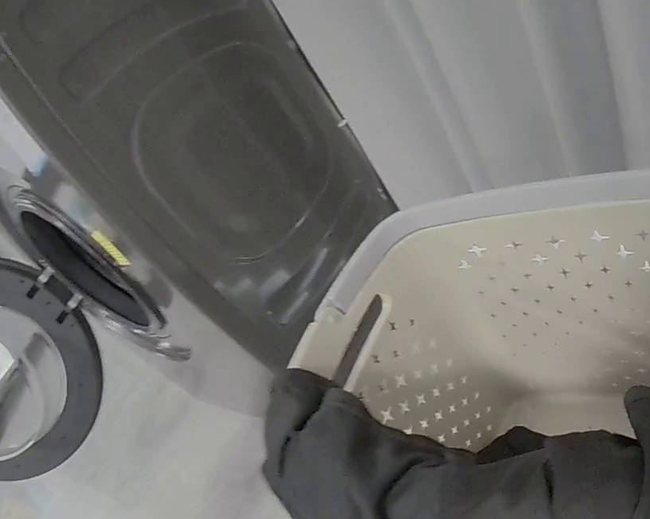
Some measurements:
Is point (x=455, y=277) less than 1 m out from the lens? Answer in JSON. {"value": true}
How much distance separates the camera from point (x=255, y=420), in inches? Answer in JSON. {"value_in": 36.5}
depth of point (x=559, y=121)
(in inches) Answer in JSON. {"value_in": 22.9}
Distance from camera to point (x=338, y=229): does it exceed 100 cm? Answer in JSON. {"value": false}
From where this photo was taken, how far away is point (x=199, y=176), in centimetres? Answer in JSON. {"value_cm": 54.5}
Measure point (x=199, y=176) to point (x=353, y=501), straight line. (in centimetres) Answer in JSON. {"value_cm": 43.9}
